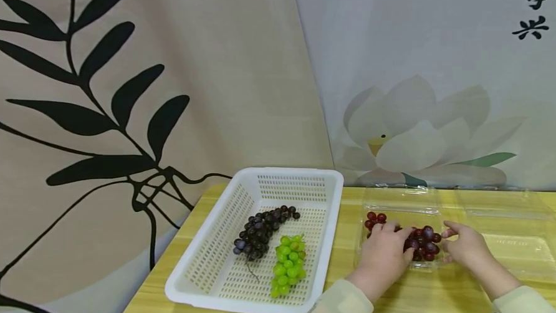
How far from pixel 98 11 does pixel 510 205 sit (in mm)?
894

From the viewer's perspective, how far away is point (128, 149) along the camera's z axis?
2.032ft

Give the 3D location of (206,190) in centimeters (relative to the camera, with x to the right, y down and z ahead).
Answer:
(-19.0, 10.1, 86.8)

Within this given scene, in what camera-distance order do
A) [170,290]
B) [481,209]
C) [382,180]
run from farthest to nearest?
[382,180]
[481,209]
[170,290]

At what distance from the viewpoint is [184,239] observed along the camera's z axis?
764 mm

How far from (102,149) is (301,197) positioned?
41.2cm

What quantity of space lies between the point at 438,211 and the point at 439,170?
0.12 metres

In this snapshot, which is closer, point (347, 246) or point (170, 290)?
point (170, 290)

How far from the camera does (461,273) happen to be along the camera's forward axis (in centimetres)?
52.4

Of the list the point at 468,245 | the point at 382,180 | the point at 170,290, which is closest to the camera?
the point at 468,245

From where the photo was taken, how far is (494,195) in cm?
63.5

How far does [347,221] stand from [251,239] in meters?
0.21

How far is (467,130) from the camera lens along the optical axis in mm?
575

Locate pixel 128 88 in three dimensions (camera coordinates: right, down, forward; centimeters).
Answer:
(-28.3, -14.7, 62.5)

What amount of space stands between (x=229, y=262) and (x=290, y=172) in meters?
0.25

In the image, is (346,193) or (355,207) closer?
(355,207)

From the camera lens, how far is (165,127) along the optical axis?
703 millimetres

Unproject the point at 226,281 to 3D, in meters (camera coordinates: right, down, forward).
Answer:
(-0.098, 0.271, 0.625)

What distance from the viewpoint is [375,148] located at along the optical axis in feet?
2.19

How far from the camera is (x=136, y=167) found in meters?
0.67

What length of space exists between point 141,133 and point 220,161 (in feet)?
0.68

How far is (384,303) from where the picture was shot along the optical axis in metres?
0.52

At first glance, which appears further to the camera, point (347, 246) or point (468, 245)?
point (347, 246)
